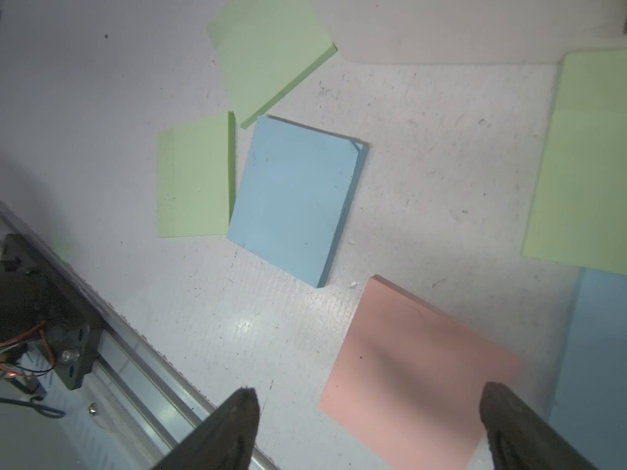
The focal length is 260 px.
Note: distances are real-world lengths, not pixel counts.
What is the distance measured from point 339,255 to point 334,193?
3.2cm

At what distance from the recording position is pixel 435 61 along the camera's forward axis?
0.124 metres

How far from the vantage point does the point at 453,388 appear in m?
0.111

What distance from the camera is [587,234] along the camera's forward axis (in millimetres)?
89

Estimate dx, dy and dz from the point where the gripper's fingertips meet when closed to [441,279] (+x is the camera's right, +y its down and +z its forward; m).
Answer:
(0.045, -0.034, 0.027)

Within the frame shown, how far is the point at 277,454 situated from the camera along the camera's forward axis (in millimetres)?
163

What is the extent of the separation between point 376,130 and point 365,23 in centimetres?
5.1

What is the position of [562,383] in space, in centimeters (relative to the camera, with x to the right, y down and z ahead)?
(9.6, 5.3, 8.9)

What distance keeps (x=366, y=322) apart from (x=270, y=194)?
0.092 meters

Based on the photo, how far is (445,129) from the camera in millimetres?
120

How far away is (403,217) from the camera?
129mm

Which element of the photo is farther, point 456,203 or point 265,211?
point 265,211

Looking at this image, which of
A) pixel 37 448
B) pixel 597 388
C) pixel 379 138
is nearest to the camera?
pixel 597 388

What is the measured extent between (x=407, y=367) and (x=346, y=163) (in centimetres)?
10.2

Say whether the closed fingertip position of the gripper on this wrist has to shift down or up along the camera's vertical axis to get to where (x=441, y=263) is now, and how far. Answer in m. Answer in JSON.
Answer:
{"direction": "up", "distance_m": 0.041}

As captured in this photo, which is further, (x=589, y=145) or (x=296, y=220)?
(x=296, y=220)

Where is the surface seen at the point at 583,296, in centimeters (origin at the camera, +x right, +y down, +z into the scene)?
(10.3, 2.2, 8.8)

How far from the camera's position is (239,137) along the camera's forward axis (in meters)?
0.188

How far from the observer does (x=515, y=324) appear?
102 millimetres

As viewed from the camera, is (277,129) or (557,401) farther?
(277,129)

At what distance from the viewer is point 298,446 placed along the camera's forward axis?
0.510ft

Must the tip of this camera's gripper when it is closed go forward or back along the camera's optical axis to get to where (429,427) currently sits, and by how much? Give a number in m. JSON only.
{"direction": "forward", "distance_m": 0.024}

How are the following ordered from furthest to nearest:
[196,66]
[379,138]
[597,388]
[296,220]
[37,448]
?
1. [37,448]
2. [196,66]
3. [296,220]
4. [379,138]
5. [597,388]

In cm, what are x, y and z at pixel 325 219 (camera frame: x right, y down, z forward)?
(0.8, -0.8, 14.7)

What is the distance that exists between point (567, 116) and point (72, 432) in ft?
1.419

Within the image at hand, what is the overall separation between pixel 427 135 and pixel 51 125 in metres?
0.396

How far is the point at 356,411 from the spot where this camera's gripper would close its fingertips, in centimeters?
5.6
